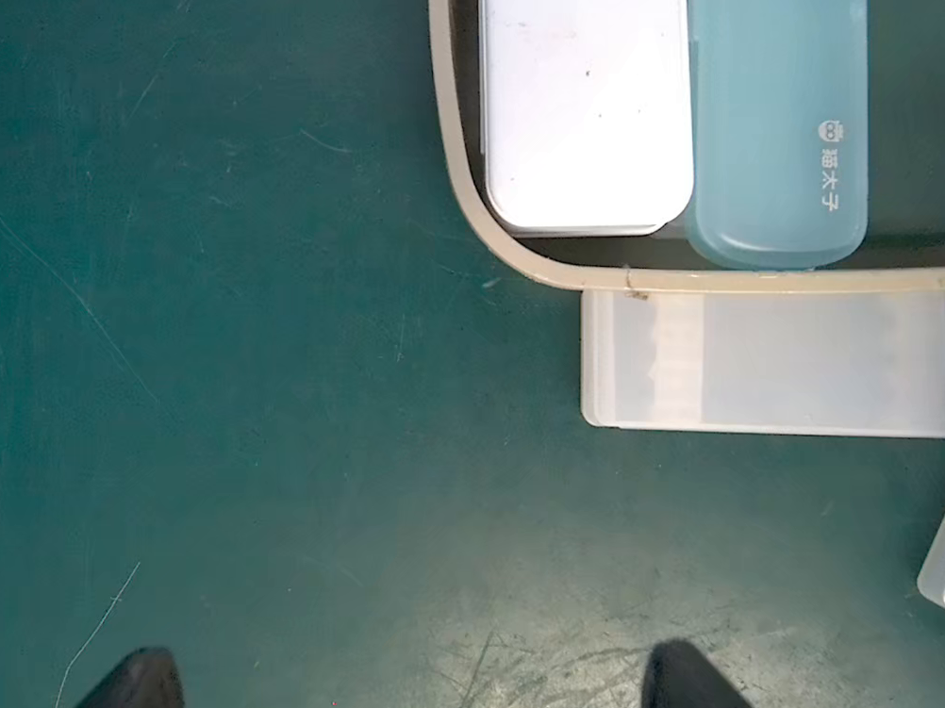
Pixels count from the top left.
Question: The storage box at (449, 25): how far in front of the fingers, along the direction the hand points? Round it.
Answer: 23 cm.

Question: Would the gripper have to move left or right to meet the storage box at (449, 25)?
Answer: Right.

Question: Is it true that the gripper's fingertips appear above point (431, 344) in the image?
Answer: No.

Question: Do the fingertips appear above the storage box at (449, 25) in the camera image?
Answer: No.

